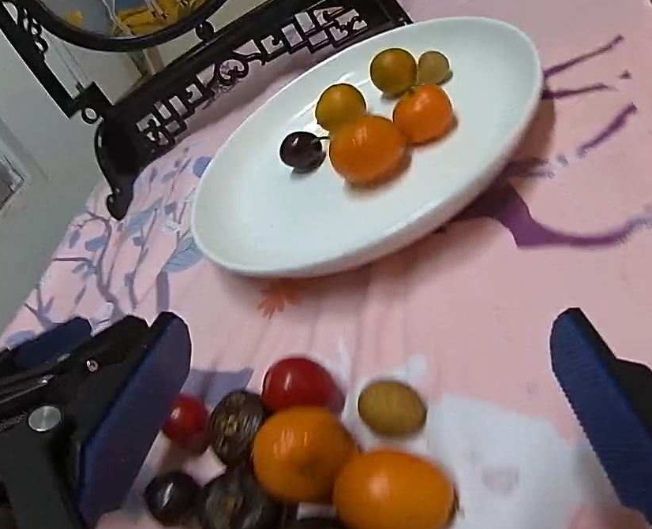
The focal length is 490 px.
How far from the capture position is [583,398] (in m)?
0.09

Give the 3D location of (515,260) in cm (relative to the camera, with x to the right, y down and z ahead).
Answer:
(8.6, 0.0, 21.0)

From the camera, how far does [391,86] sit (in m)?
0.34

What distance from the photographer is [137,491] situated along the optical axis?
238 mm

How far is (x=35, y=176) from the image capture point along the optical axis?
1.24 m

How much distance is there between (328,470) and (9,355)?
8.28 inches

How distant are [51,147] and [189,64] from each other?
1015 millimetres

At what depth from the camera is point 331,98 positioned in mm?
332

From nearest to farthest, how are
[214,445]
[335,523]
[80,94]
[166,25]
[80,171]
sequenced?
[335,523]
[214,445]
[166,25]
[80,94]
[80,171]

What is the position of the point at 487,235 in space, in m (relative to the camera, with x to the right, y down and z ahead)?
(0.079, -0.013, 0.228)

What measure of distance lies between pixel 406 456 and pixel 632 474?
92mm

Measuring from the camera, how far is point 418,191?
26.7 cm

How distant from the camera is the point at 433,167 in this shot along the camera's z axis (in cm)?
27.4

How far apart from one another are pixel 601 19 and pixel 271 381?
1.086 ft

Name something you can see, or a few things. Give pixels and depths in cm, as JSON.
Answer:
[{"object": "dark cherry", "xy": [301, 150], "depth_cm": 33.0}, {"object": "white plate", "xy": [294, 229], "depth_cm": 30.8}]

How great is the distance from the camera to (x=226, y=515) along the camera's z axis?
181mm

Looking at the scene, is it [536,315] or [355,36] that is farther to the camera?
[355,36]

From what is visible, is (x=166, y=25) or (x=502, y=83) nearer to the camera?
(x=502, y=83)
